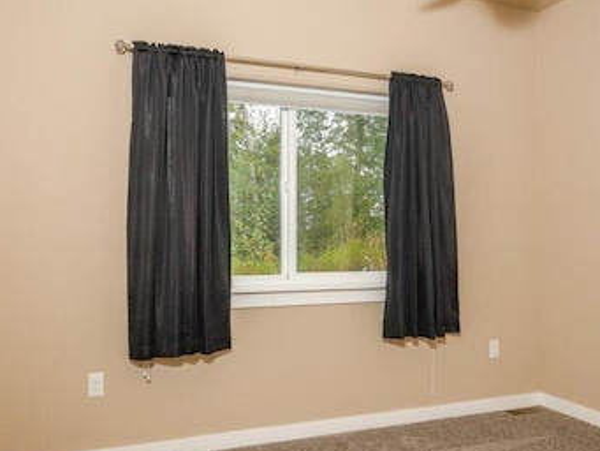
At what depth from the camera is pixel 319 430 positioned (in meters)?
2.75

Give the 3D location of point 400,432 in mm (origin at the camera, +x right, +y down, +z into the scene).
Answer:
(570, 1190, 2819)

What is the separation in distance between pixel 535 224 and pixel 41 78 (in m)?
3.12

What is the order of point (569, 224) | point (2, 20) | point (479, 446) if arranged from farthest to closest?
point (569, 224), point (479, 446), point (2, 20)

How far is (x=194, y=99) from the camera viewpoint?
242 centimetres

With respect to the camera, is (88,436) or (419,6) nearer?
(88,436)

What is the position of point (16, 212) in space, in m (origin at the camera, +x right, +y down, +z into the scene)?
(-1.33, -0.06, 2.23)

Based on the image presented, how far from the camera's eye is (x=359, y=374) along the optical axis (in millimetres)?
2882

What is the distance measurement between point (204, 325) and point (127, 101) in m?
1.19

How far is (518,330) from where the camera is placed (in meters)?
3.31

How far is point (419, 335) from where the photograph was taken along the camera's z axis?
2.87 meters

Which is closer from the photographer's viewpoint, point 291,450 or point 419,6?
point 291,450

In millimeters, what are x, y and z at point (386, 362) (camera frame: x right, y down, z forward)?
(511, 820, 2948)

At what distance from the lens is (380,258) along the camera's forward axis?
3063mm

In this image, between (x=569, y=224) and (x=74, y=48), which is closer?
(x=74, y=48)

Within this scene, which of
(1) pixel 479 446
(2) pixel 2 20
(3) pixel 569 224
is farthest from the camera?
(3) pixel 569 224

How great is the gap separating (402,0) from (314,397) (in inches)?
95.2

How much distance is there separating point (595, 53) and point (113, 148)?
2.87 m

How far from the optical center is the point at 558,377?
324cm

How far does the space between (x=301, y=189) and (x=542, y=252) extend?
175cm

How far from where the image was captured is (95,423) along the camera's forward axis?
2.34 m

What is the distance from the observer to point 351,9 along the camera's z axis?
2.90 meters

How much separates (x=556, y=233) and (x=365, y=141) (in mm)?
1422
